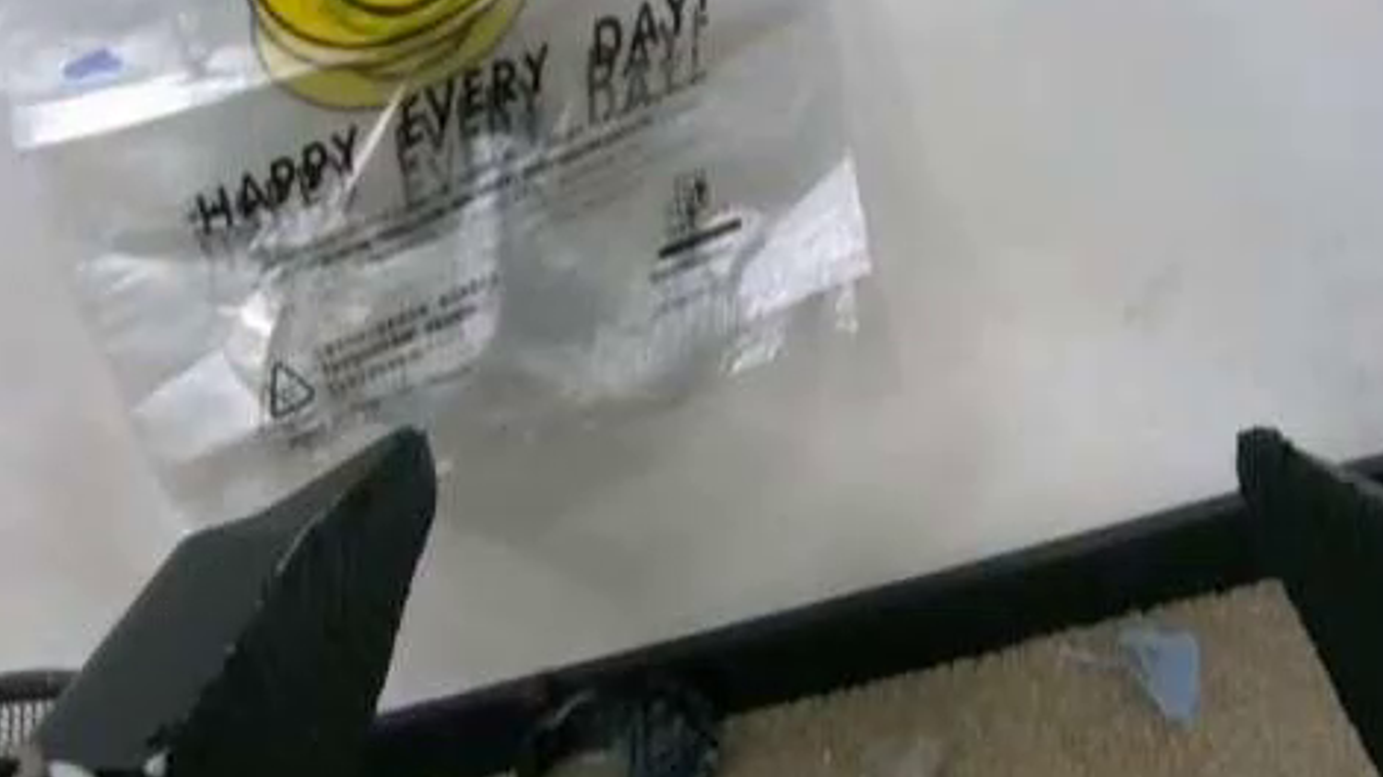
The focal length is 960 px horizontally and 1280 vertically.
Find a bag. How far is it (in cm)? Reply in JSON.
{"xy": [410, 45], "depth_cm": 36.6}
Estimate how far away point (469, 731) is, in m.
0.579
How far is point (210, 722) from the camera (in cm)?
7.4
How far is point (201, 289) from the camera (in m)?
0.388
